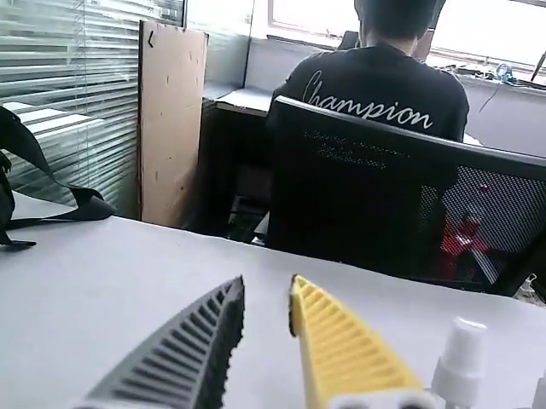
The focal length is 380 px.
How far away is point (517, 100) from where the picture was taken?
6.505 ft

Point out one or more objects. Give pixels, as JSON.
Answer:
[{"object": "chair", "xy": [384, 204]}]

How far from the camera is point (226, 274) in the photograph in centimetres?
44.4

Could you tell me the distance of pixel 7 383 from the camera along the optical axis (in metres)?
0.291

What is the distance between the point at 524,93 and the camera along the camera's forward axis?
1971 millimetres
